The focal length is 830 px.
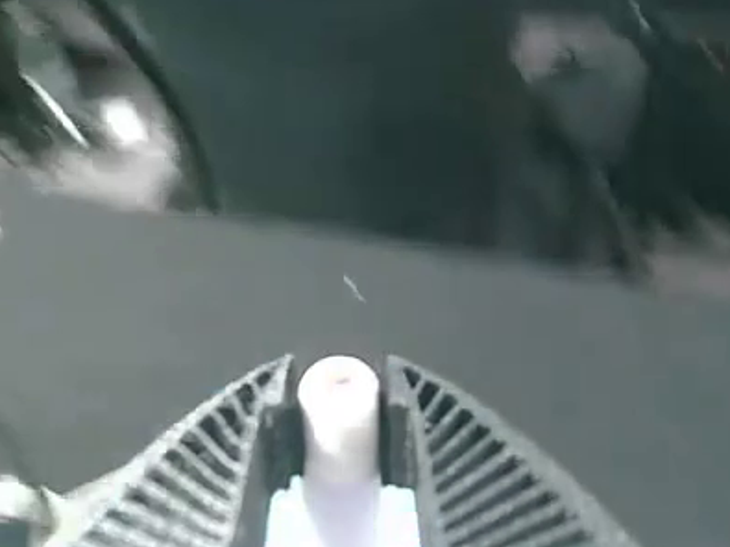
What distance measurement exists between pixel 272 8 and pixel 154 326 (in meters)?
0.25

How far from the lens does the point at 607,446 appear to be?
0.40 meters

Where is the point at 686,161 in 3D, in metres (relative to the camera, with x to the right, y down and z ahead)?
(0.645, -0.224, 1.629)

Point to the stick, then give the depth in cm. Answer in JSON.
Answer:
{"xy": [339, 422], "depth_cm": 12.5}

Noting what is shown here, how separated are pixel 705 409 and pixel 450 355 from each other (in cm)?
13.7

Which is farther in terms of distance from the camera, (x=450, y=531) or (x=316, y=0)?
(x=316, y=0)

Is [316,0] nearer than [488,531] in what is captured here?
No

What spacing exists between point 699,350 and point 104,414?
32.6 centimetres

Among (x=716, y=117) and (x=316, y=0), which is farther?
(x=716, y=117)

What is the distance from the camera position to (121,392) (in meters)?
0.48

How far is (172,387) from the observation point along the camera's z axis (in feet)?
1.58

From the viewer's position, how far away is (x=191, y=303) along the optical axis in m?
0.54

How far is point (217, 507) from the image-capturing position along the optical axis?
95 millimetres

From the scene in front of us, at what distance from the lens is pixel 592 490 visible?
0.38 meters

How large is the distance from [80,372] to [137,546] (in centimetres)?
43.8

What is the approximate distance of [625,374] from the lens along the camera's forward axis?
437 millimetres

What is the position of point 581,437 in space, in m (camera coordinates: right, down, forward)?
(0.107, 0.081, 0.407)

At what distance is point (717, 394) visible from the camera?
0.42 meters
